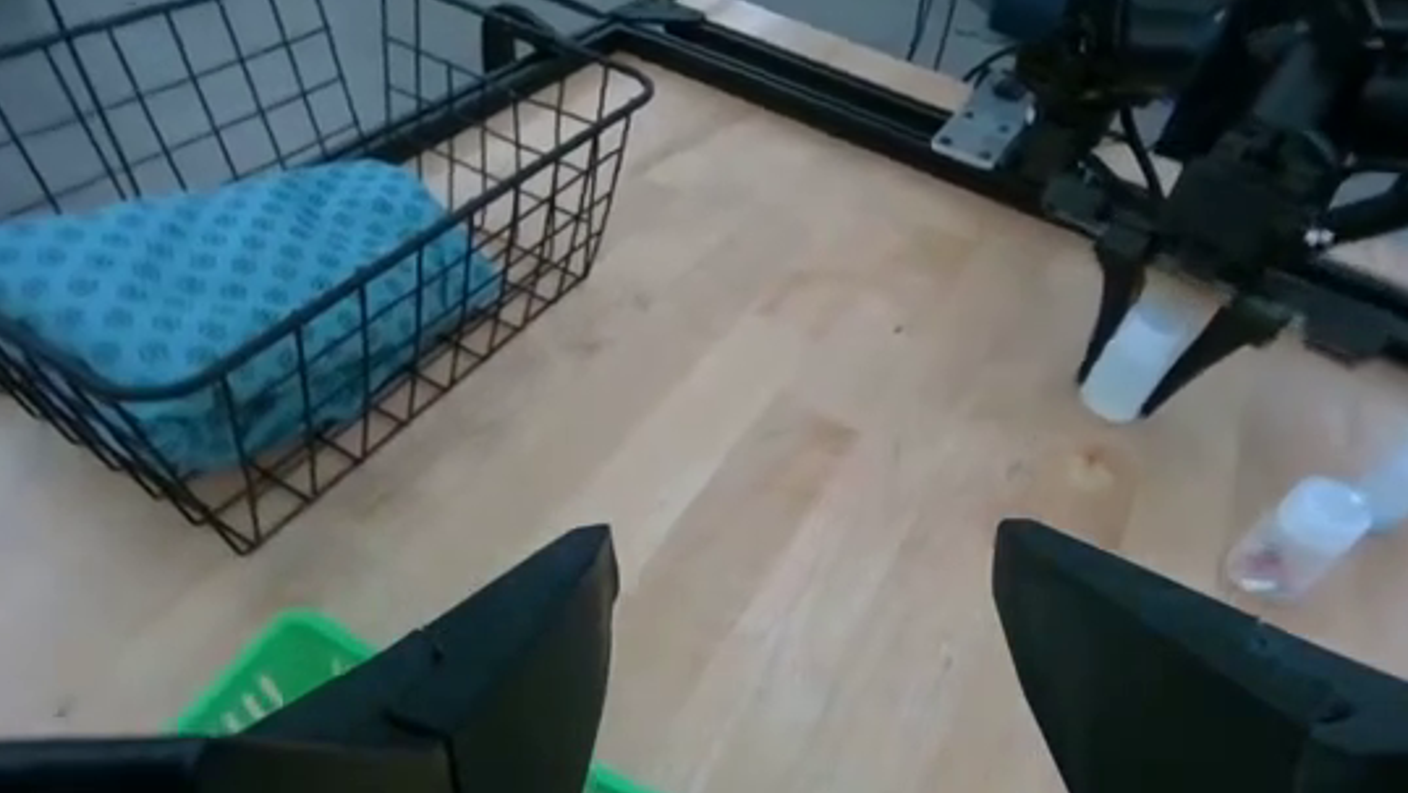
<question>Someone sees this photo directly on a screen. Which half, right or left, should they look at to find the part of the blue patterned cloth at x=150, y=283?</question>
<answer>left</answer>
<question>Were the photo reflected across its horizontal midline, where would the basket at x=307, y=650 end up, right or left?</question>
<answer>left</answer>
